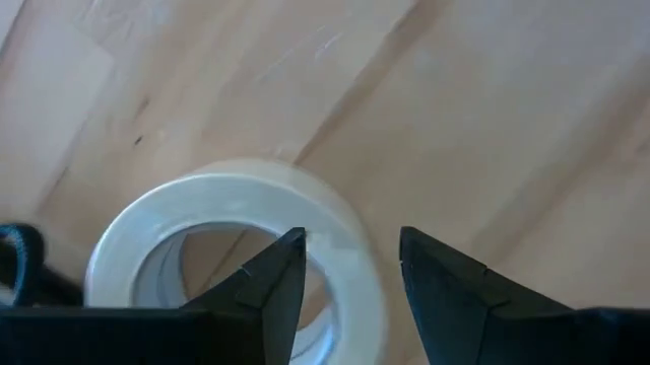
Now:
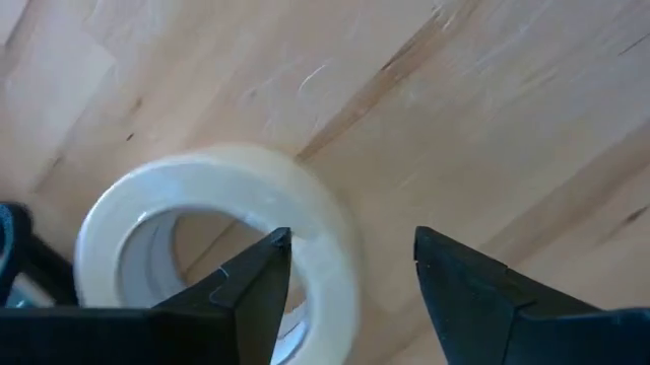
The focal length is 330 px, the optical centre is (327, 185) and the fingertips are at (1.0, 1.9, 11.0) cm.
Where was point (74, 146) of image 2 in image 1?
[78, 156]
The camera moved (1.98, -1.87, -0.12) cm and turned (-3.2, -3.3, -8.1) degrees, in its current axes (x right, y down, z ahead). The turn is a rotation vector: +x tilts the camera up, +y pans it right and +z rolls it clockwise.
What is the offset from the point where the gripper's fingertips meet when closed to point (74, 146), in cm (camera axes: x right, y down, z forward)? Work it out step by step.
In image 1: (78, 156)
Lens distortion: small
With the camera's turn undone = (78, 156) rotated by (3.2, 3.3, 8.1) degrees = (112, 106)
Parallax in y = 106 - 146 = -40 px
Pixels from centre = 106 - 185 = -79 px
Depth = (focal length * move down - pixels from centre * move ahead) / parallax = (330 * (-1.87) - (-79) * (-0.12)) / (-40) = (-617.1 - 9.48) / (-40) = -626.58 / (-40) = 15.7 cm
Right of the camera ~ -12.2 cm
Down from the camera ~ -1.9 cm
From the fingertips = (right, down, depth) - fingertips = (-12.2, -1.9, 15.7) - (1.0, 1.9, 11.0) = (-13.2, -3.8, 4.7) cm
Between the fingers? no
